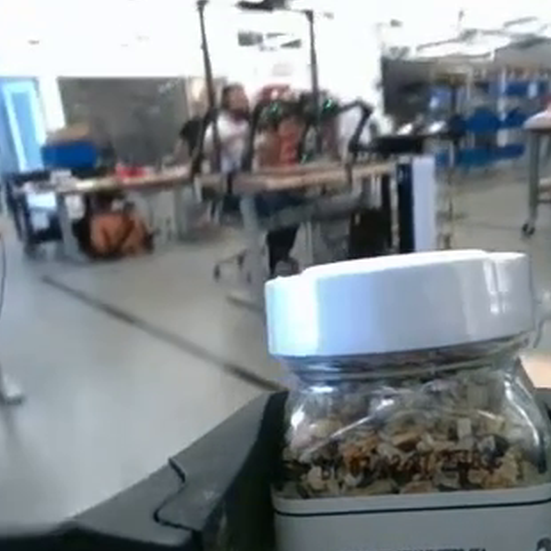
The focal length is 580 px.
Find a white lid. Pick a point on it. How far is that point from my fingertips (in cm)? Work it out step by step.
Where the fingertips would meet: at (405, 418), depth ≈ 11.0 cm
White lid: at (445, 297), depth ≈ 8.1 cm
Forward = object depth - fingertip depth = 8.1 - 11.0 = -2.9 cm
Right of the fingertips ≈ 0.3 cm
Down from the fingertips ≈ -2.2 cm
Total distance = √(forward² + right² + down²) = √((-2.9)² + 0.3² + (-2.2)²) = 3.7 cm
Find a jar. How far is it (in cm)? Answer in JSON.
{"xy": [416, 489], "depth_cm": 8.1}
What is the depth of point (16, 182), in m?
4.407
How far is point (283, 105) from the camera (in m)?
3.550
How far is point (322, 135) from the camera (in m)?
3.627
